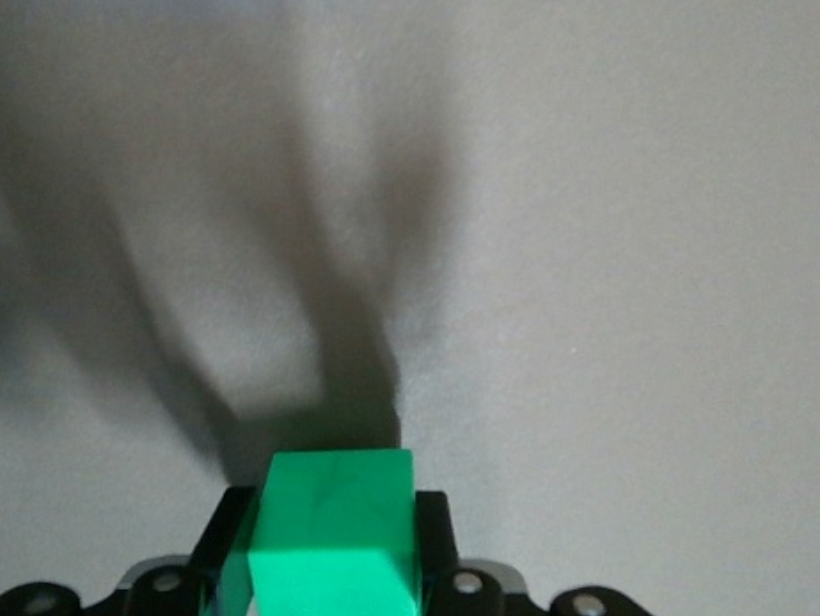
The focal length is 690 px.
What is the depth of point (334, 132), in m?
0.137
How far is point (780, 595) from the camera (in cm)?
23.7
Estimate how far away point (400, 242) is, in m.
0.151
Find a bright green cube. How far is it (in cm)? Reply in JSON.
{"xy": [331, 558], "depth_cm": 13.3}
